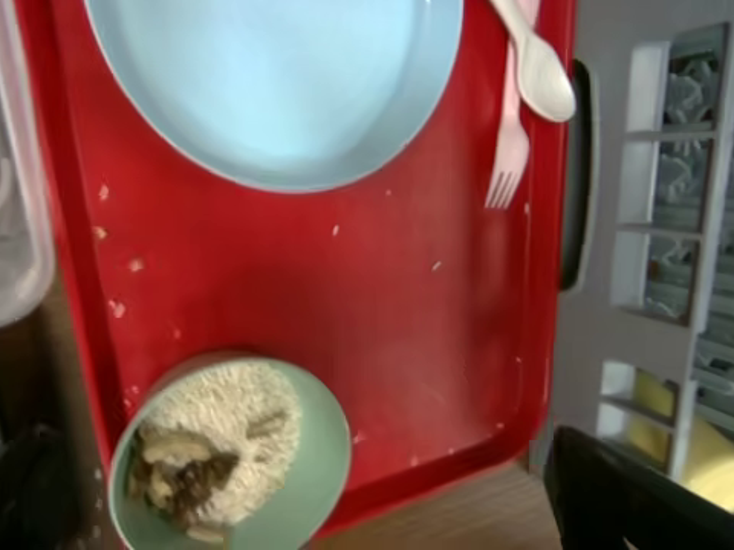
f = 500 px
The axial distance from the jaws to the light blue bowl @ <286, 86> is 20.0 centimetres.
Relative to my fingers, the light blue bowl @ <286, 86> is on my left.
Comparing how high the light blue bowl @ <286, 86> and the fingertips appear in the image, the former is higher.
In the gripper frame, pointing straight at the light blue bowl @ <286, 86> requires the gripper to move up.
